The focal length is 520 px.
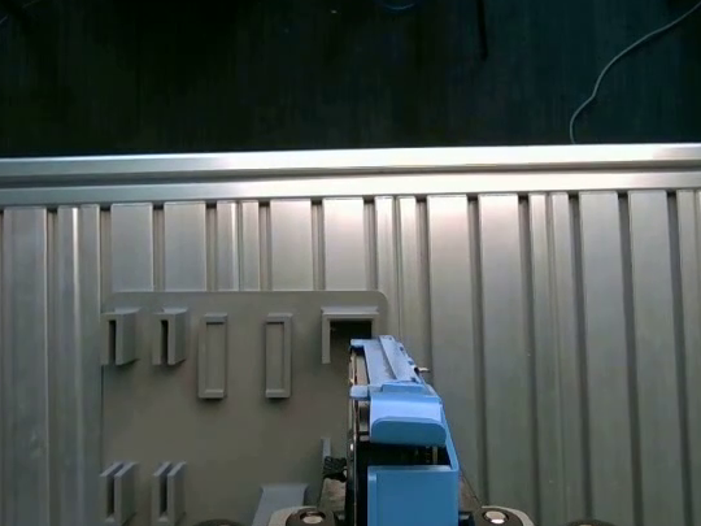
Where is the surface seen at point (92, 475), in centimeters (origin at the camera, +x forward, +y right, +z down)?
(38.0, -18.9, 15.6)

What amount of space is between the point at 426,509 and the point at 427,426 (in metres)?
0.017

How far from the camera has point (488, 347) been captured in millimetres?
389

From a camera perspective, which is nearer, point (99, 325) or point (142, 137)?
point (99, 325)

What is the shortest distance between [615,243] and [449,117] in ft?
2.892

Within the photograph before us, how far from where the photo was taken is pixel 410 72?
121.3 centimetres

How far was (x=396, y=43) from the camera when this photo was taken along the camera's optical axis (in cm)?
121.6

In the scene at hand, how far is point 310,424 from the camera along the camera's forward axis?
0.374 m

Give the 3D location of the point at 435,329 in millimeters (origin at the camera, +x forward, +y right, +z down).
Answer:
(388, 65, 50)

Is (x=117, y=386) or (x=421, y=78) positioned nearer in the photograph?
(x=117, y=386)

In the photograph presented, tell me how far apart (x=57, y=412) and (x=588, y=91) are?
1.268 meters

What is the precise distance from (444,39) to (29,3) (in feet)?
3.242

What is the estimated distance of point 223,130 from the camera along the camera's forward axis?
1202 mm

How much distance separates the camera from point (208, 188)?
387 mm

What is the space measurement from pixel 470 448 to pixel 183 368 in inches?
8.71

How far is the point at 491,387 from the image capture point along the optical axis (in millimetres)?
388

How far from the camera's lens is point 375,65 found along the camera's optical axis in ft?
3.979

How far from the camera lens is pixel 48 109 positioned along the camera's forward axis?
3.943 ft

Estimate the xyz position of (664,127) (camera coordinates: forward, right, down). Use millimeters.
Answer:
(1219, 765, -329)

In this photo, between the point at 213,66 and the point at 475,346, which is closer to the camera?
the point at 475,346

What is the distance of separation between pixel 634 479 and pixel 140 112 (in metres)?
1.198
